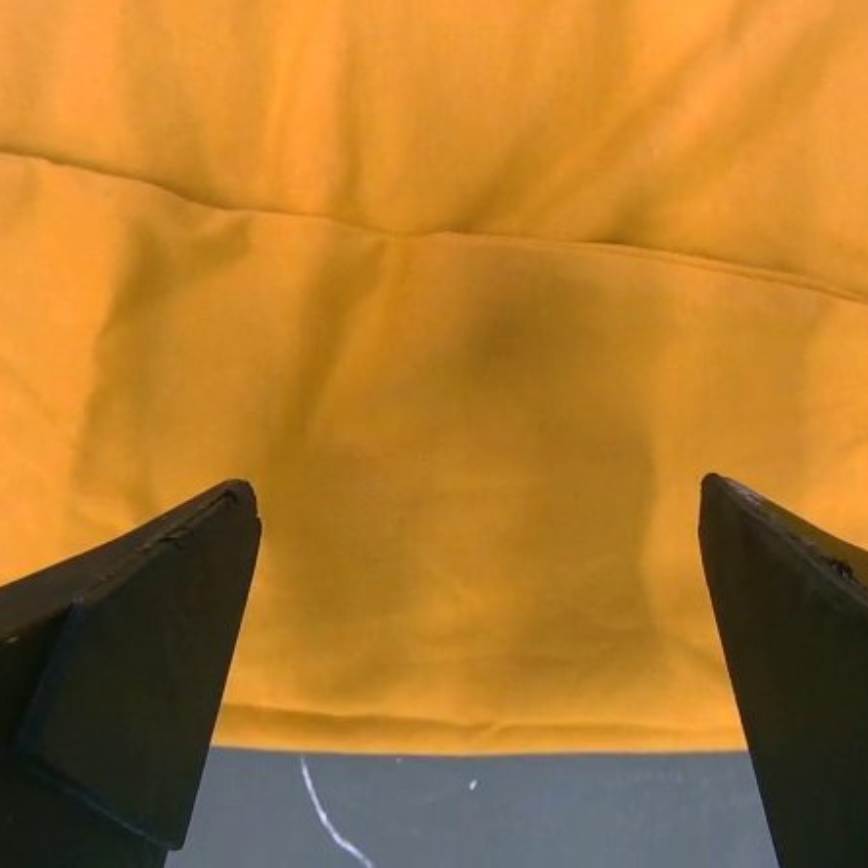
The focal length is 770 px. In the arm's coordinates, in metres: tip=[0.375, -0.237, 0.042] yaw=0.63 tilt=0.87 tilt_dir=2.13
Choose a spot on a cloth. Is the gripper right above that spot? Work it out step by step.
Cloth: pixel (466, 241)
Going straight down, the gripper lands at: (467, 486)
Error right in the image: about -0.001 m
Error up in the image: about 0.054 m
Image right, in the arm's axes = (cos(yaw), sin(yaw)) = (cos(0.63), sin(0.63)) = (0.808, 0.589)
Image up, in the arm's axes = (-sin(yaw), cos(yaw)) = (-0.589, 0.808)
Move = error right * image right + error up * image up = -0.001 * (0.808, 0.589) + 0.054 * (-0.589, 0.808) = (-0.033, 0.043) m
Goal = tip + move = (0.375, -0.237) + (-0.033, 0.043) = (0.342, -0.194) m
Length of the move = sqrt((-0.033)^2 + 0.043^2) = 0.054 m
Lined up (within 0.02 m)? 0.054 >= 0.02, so no
